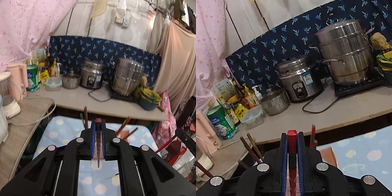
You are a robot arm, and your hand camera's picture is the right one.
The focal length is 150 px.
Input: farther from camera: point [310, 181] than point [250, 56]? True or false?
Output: false
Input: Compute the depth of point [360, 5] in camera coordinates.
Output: 843 mm
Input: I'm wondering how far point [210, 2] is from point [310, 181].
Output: 1453 mm
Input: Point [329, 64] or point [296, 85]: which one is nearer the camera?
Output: point [329, 64]
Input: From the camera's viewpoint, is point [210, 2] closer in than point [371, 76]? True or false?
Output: false
